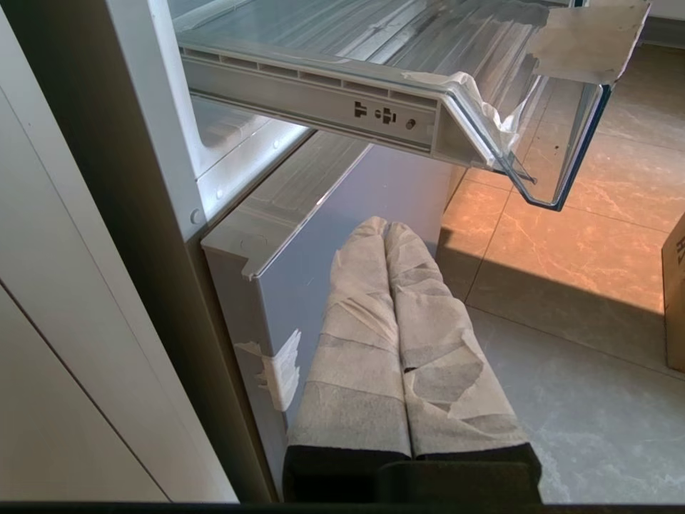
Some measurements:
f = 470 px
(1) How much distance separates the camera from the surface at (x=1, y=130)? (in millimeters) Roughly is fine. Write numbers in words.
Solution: two hundred twenty-two millimetres
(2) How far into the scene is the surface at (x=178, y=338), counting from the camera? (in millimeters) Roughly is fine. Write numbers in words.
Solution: four hundred thirty millimetres
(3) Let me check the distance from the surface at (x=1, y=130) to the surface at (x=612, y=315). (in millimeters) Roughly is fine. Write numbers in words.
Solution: one thousand four hundred thirteen millimetres
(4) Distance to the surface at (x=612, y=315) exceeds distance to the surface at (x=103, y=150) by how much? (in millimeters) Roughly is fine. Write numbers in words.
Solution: nine hundred eighty-nine millimetres
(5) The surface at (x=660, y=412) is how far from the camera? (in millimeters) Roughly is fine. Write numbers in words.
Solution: one thousand eighty-six millimetres
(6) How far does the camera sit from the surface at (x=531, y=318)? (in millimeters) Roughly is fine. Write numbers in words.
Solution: one thousand two hundred seventy-nine millimetres
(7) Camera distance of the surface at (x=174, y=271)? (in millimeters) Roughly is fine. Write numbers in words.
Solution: three hundred sixty-one millimetres
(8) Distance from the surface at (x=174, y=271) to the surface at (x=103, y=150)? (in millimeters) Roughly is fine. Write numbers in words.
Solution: one hundred four millimetres
